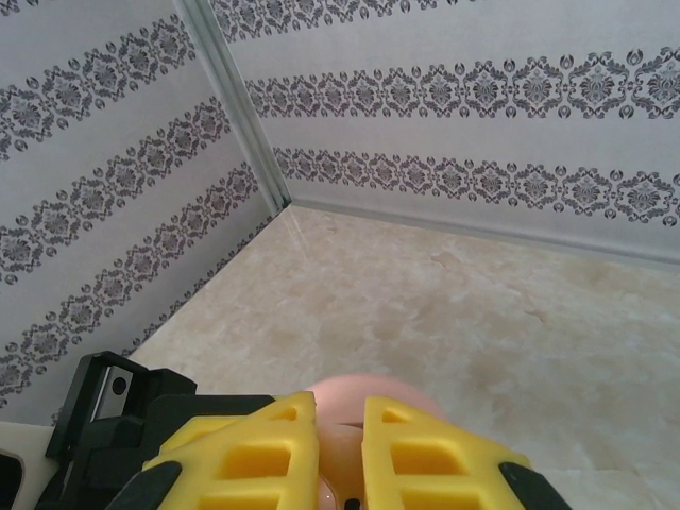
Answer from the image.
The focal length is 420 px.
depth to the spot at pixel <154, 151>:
681mm
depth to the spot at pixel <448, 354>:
484mm
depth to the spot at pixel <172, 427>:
122mm
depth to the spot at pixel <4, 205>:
540mm
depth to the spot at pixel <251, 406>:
121mm
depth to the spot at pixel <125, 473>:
116mm
